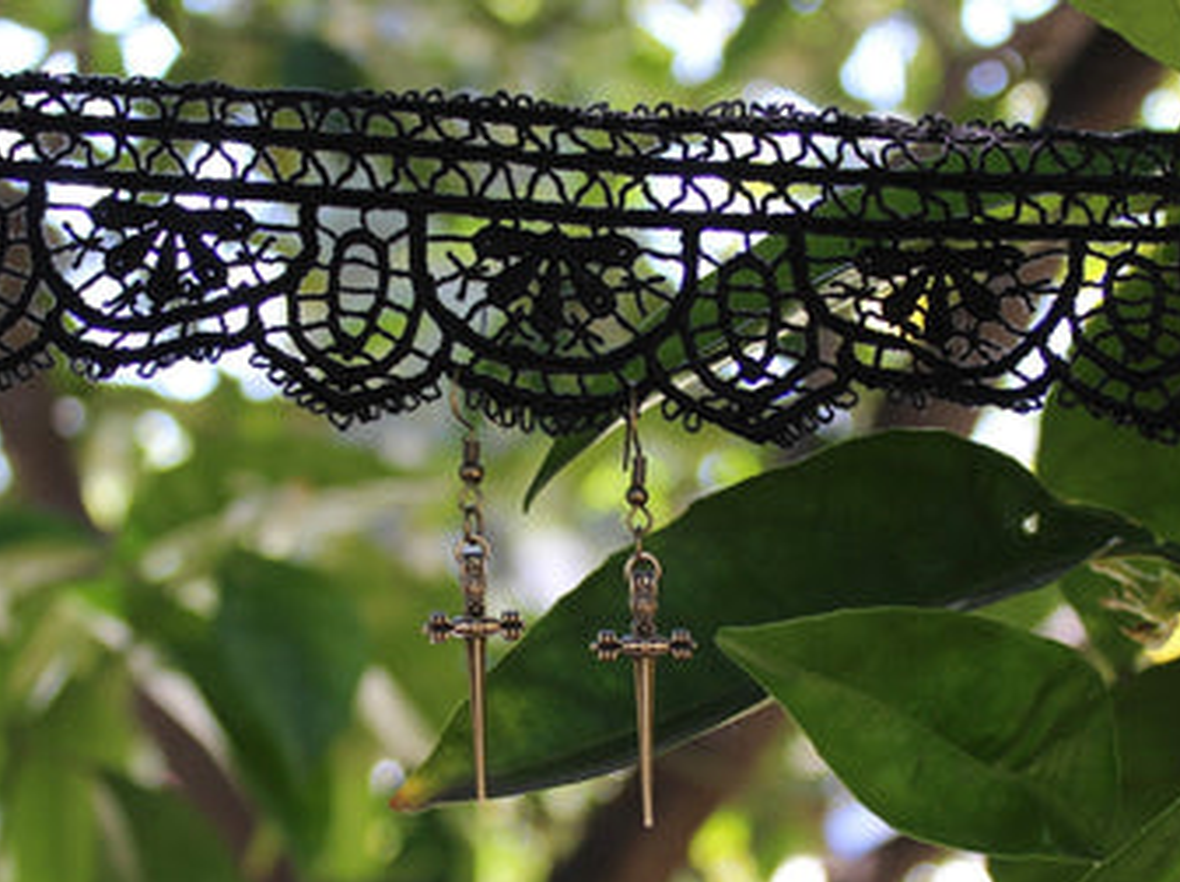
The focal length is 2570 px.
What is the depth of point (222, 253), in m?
0.28
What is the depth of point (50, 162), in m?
0.28
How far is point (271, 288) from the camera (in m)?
0.28
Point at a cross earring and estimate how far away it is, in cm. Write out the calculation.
Location: (642, 610)
Edges: (632, 397), (649, 827)
Apparent span = sqrt((649 - 632)^2 + (827 - 397)^2) = 430 px
Actual span: about 4.8 cm
Distance from the camera = focal length * actual span / apparent span = 2570 * 4.8 / 430 = 28.7 cm
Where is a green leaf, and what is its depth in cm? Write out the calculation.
Location: (768, 579)
Edges: (397, 796), (1027, 474)
Apparent span = sqrt((1027 - 397)^2 + (796 - 474)^2) = 708 px
Actual span: about 8.4 cm
Distance from the camera = focal length * actual span / apparent span = 2570 * 8.4 / 708 = 30.5 cm
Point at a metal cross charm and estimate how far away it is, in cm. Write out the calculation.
Location: (474, 610)
Edges: (470, 439), (481, 799)
Apparent span = sqrt((481 - 470)^2 + (799 - 439)^2) = 360 px
Actual span: about 4.1 cm
Distance from the camera = focal length * actual span / apparent span = 2570 * 4.1 / 360 = 29.3 cm
